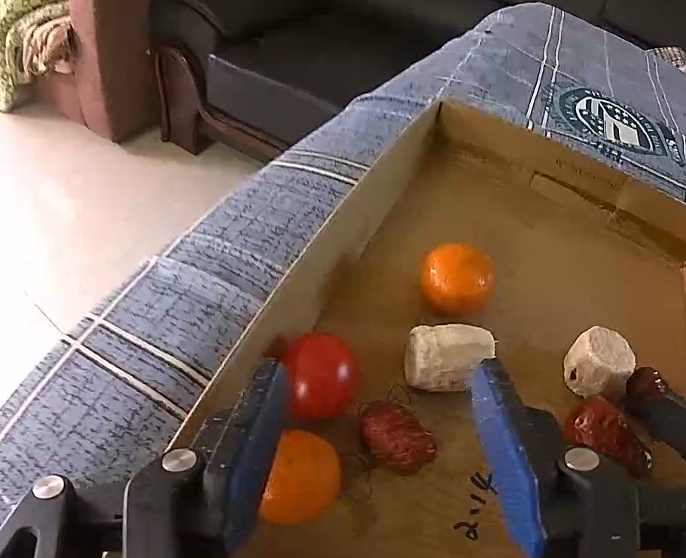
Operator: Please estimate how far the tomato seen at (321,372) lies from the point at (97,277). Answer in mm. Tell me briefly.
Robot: That's roughly 1145 mm.
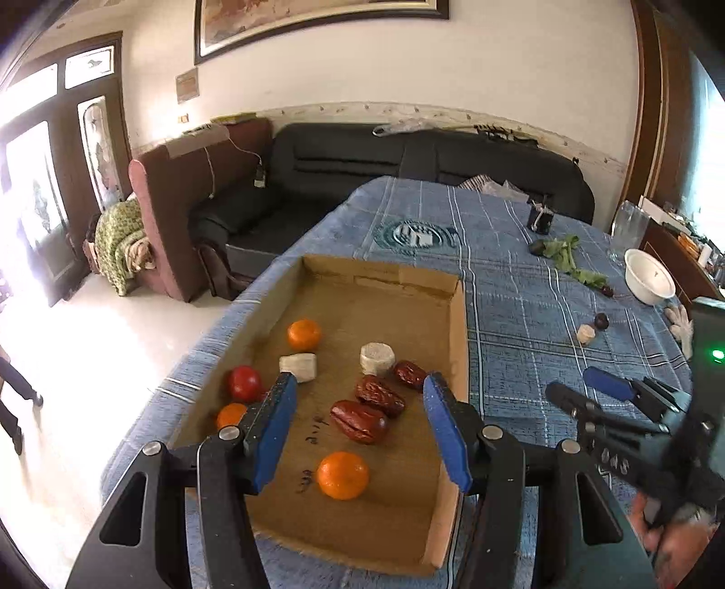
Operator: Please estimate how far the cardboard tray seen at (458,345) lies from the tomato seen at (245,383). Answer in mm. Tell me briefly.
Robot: That's roughly 202 mm.
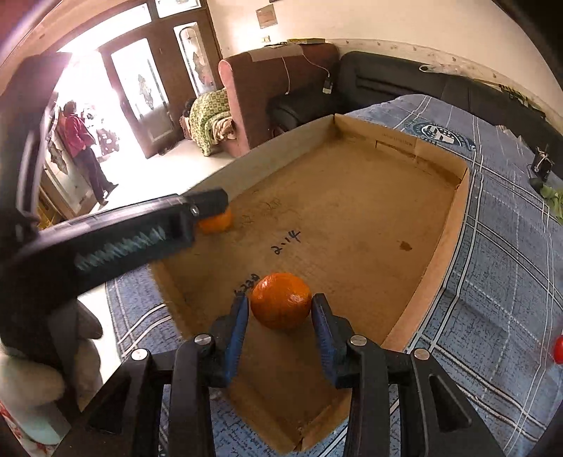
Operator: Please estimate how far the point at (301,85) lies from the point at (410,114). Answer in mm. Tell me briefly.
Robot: That's roughly 1257 mm.
